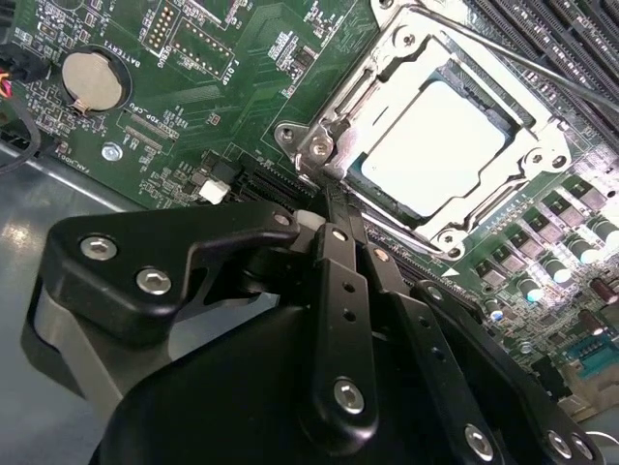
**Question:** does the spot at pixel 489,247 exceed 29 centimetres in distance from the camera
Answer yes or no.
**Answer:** no

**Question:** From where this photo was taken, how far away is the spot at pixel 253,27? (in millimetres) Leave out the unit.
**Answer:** 127

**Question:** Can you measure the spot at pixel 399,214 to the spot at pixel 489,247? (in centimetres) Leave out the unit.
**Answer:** 4.9

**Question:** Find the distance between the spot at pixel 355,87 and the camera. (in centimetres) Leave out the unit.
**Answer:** 13.2

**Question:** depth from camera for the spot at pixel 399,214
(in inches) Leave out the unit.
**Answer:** 6.4

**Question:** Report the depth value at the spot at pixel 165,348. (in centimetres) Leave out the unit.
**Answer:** 7.2

